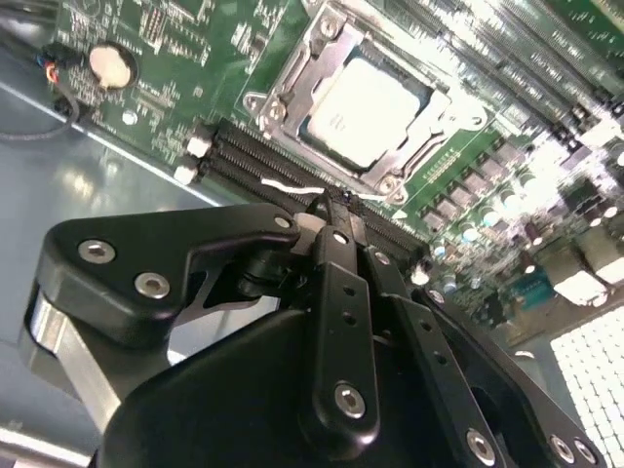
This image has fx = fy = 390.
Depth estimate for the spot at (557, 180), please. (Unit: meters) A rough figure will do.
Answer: Looks like 0.20 m.
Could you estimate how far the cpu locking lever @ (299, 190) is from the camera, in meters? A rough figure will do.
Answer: Maybe 0.22 m.
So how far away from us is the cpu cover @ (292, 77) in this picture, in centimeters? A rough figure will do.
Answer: Maybe 18 cm.
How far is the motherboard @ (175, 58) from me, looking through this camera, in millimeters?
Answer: Maybe 184 mm.
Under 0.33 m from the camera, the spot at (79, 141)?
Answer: yes
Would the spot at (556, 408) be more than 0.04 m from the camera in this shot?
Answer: yes
